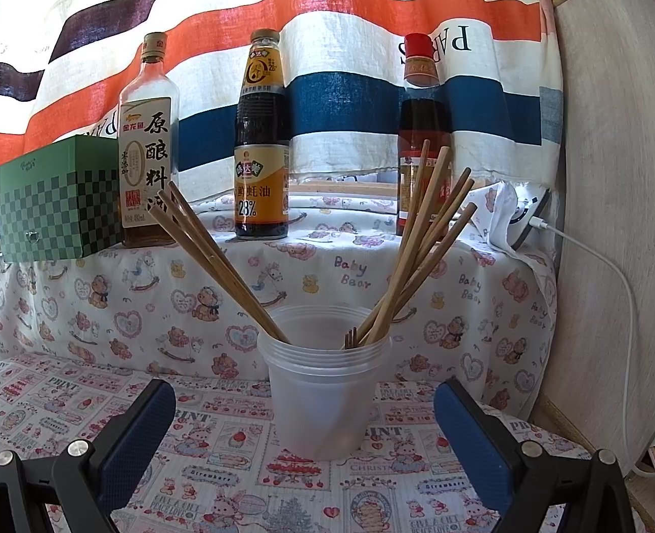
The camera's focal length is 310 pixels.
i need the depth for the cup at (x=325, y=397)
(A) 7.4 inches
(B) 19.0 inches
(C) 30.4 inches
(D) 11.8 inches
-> (A)
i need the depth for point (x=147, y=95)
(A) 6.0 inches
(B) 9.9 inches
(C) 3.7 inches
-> (B)
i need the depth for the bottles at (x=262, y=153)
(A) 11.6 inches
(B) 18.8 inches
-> (A)
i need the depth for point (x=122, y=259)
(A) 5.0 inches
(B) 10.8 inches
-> (B)
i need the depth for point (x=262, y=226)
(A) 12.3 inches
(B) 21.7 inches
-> (A)
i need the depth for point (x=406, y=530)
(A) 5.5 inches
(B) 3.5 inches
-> (A)
